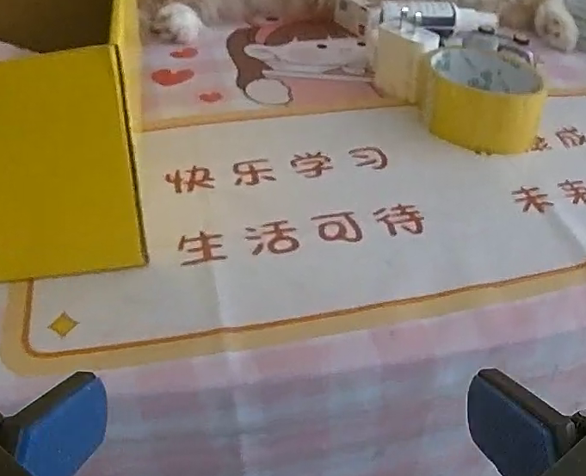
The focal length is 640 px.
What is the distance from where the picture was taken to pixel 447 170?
1.273ft

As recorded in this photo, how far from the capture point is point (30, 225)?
281 millimetres

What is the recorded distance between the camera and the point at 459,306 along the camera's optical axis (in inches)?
11.70

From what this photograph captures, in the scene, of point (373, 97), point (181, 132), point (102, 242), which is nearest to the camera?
point (102, 242)

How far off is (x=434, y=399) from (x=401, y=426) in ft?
0.07

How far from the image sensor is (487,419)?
0.407ft

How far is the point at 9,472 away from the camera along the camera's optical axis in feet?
0.25

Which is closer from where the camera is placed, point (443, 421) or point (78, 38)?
point (443, 421)

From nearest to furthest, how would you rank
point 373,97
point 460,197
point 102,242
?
point 102,242 < point 460,197 < point 373,97

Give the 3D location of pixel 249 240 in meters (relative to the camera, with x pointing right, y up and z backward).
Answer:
(-0.023, -0.001, -0.331)

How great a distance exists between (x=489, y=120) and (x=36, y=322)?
293mm

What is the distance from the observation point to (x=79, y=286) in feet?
0.98

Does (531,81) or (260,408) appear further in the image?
(531,81)

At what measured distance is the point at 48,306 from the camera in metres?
0.29

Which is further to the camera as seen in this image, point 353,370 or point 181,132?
point 181,132

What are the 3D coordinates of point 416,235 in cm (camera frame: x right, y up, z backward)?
(6.6, 0.1, -33.8)

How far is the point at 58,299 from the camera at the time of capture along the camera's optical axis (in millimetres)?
292

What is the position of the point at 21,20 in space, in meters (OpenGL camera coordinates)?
(-0.192, 0.153, -0.406)

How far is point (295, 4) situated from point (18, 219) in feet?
1.25

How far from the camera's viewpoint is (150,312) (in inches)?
11.38

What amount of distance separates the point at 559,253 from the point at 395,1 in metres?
0.34

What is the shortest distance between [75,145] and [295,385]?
0.453 feet

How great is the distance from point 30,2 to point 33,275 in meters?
0.22
